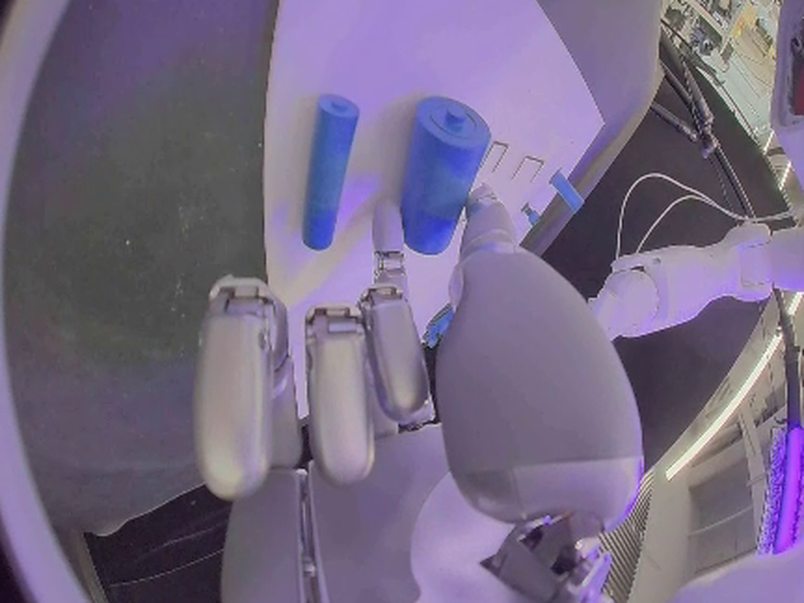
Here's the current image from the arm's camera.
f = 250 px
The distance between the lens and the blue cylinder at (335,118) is 7 cm.
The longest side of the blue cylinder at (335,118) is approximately 5 cm.
